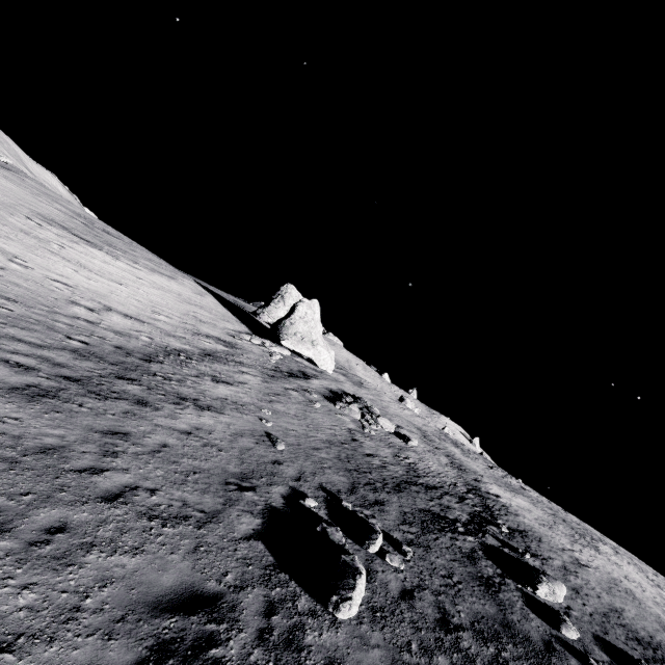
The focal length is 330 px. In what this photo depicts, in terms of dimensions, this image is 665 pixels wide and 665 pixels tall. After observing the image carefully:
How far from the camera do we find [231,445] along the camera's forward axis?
12148mm

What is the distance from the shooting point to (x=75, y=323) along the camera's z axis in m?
15.3

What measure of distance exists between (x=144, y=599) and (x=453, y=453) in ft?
85.7

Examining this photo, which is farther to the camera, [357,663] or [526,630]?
[526,630]

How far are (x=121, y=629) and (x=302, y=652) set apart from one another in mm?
3026

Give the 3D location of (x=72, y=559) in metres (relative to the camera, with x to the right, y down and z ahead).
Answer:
(-4.42, 3.85, 5.64)

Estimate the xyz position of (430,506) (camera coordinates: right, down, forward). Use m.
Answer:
(4.24, 7.51, 14.35)

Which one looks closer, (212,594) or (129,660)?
(129,660)

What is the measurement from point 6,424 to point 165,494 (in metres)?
4.11

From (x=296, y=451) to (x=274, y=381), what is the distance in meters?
8.31

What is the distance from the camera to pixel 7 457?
7109 millimetres

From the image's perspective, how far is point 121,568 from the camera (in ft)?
19.3

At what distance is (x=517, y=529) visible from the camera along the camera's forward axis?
1652 cm

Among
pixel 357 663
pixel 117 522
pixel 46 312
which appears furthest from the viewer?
pixel 46 312

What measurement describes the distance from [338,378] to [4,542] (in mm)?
27212

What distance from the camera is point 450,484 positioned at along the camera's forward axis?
59.7ft

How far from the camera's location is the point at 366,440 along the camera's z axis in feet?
62.2

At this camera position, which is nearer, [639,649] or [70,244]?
[639,649]

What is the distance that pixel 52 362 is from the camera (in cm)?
1162

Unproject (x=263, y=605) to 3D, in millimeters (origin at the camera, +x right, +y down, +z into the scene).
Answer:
(-1336, 5274, 6430)

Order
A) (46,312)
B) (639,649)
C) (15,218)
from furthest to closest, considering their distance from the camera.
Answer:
(15,218), (46,312), (639,649)

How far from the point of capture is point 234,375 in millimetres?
19281

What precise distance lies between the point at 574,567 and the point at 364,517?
11.2 meters
